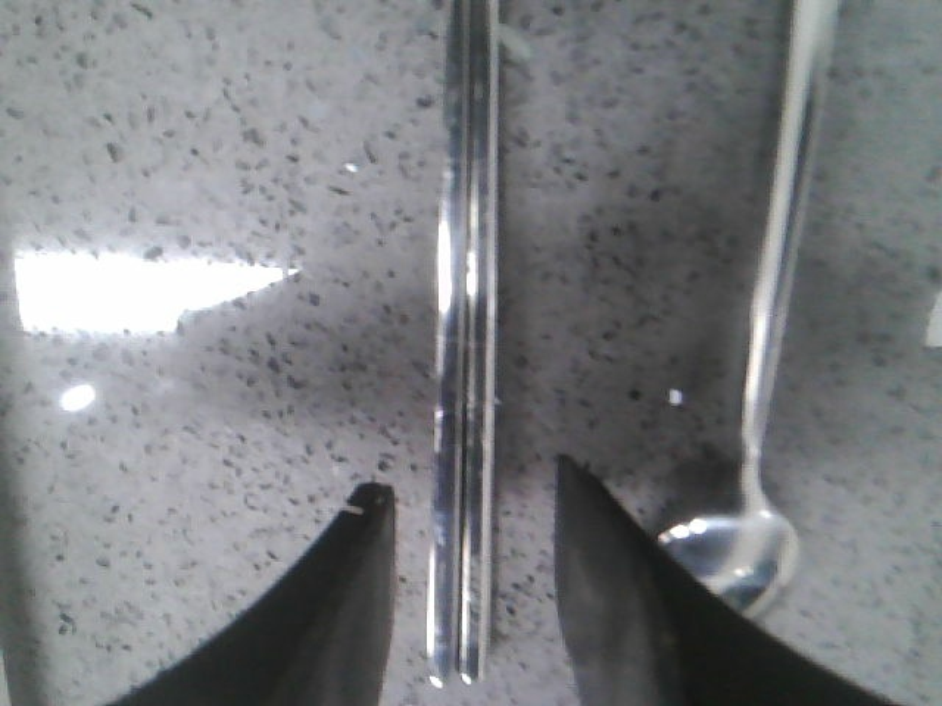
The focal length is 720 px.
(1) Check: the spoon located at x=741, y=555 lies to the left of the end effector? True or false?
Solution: false
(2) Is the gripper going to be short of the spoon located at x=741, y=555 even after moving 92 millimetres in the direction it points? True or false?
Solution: false
